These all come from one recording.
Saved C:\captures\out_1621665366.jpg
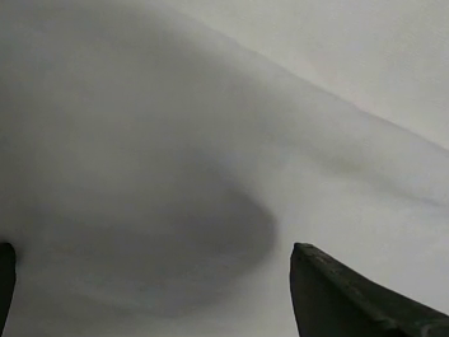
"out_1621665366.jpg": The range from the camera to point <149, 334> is 17.3 cm.
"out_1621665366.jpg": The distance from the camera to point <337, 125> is 15.6 cm.
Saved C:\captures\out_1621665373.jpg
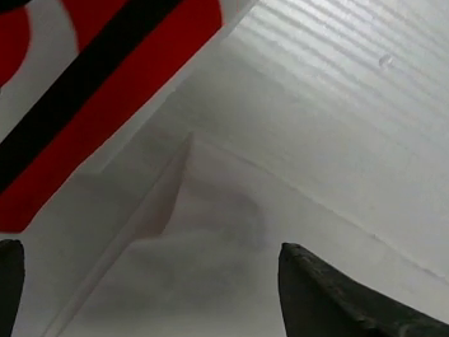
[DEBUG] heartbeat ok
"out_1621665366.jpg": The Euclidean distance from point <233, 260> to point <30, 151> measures 7.6 cm.
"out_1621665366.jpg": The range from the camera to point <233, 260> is 16.9 cm.
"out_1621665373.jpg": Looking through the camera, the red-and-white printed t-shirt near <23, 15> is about 8.6 cm away.
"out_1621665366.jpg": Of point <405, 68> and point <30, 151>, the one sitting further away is point <405, 68>.
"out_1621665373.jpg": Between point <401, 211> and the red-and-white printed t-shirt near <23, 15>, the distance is 14.0 cm.
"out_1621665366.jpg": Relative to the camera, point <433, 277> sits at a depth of 20.3 cm.
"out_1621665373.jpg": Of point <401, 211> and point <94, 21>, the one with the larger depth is point <401, 211>.
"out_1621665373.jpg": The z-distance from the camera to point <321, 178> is 17.2 cm.
